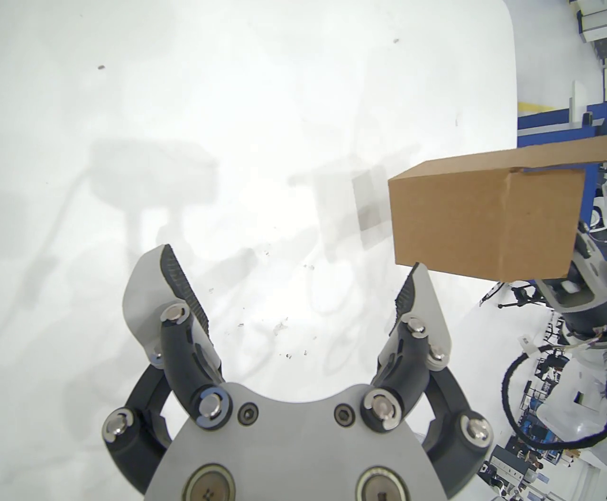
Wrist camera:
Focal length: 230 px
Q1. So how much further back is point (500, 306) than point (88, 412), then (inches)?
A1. 108.2

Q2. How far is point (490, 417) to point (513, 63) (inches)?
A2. 223.9

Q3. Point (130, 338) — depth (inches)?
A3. 5.8

